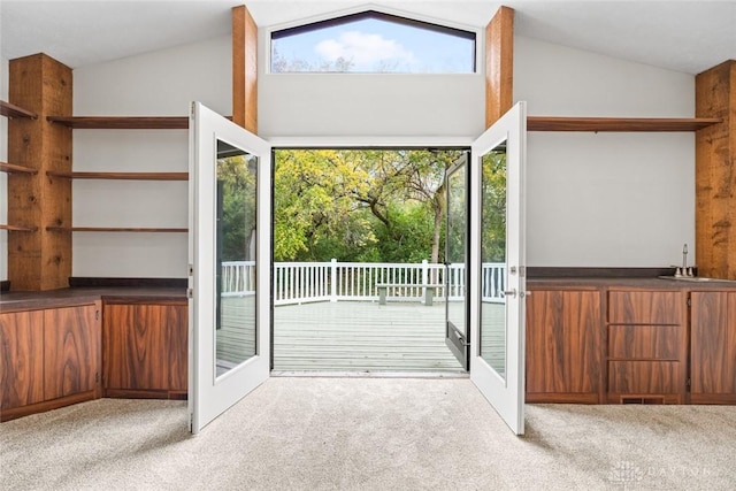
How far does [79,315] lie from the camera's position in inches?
127

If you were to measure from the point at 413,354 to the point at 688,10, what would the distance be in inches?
146

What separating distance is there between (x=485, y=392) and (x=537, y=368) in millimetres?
422

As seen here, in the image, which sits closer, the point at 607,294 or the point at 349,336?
the point at 607,294

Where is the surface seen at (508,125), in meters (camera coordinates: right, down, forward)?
(0.92, -0.78, 2.93)

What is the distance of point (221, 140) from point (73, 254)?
199 cm

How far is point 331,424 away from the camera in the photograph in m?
2.92

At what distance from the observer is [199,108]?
9.09 ft

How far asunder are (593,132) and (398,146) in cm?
171

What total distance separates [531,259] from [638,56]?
1936mm

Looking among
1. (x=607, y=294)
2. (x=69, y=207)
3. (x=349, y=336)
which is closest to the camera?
(x=607, y=294)

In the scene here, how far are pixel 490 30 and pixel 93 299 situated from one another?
3785 mm

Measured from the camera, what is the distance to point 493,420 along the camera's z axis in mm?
3006

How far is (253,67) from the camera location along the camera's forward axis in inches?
151

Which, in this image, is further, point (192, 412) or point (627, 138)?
point (627, 138)

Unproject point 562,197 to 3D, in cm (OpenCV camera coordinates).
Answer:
(170, -42, 393)

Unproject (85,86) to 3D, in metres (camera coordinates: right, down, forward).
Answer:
(-2.50, -1.41, 4.00)

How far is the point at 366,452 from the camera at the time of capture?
2537 millimetres

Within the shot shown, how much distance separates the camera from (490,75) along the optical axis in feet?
12.5

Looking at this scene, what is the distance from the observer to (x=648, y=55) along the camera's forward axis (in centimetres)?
379

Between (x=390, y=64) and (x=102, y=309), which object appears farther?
(x=390, y=64)

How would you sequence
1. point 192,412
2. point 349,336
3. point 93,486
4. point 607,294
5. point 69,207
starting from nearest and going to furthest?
point 93,486 < point 192,412 < point 607,294 < point 69,207 < point 349,336

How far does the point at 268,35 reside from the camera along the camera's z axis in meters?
3.96
